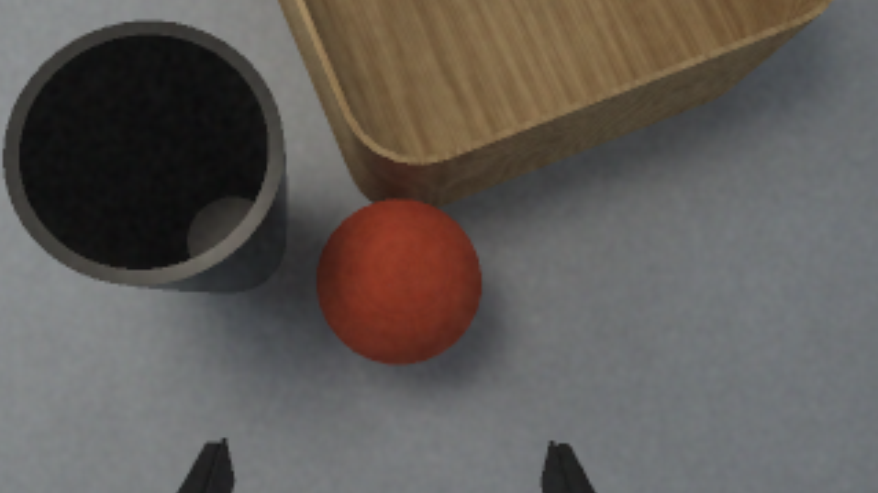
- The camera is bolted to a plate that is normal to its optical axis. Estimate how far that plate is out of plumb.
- 76°
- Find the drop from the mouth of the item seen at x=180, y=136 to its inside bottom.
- 11cm
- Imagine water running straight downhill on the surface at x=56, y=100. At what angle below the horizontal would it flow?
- 84°
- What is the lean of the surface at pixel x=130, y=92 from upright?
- 7°
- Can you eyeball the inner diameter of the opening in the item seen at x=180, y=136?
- 7cm
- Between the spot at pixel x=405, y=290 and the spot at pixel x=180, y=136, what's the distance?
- 10cm
